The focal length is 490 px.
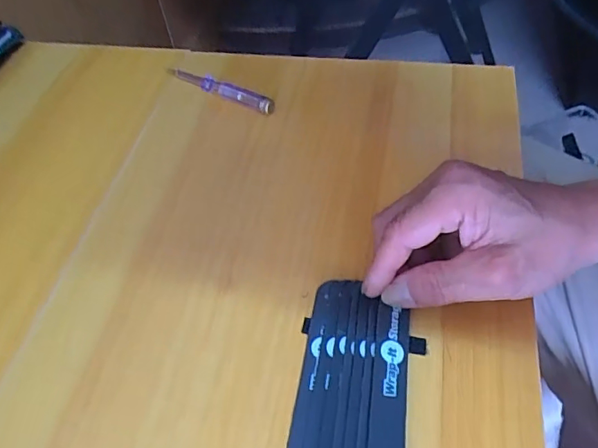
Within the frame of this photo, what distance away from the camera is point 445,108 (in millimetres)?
457

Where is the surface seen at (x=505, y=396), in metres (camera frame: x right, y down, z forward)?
(0.111, 0.093, 0.263)

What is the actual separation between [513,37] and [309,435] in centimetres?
139.3

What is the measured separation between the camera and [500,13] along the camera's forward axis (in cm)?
136.6

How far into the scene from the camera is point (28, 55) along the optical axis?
19.82 inches

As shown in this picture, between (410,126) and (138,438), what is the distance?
35.7 centimetres

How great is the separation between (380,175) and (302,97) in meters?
0.12

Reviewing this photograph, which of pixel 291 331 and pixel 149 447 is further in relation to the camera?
pixel 291 331

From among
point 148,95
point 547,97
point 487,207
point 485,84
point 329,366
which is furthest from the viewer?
point 547,97

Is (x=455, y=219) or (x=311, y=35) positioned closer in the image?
(x=455, y=219)

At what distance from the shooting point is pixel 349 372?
0.27 meters

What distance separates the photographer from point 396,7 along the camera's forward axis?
1.26 metres

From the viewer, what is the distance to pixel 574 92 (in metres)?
1.02

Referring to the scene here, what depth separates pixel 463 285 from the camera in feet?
0.83

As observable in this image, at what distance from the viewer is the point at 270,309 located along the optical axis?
0.987ft

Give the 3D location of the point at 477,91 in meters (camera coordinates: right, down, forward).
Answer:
(0.160, -0.119, 0.441)

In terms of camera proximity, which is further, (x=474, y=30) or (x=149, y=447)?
(x=474, y=30)

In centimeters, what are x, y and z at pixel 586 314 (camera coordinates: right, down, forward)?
(21.7, 6.8, 36.9)

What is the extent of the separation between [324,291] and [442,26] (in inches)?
50.16

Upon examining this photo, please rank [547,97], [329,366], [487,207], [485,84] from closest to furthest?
[487,207] → [329,366] → [485,84] → [547,97]

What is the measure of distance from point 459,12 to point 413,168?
1020mm

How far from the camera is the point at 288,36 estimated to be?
126.9cm

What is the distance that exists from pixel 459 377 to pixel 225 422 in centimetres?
12.8
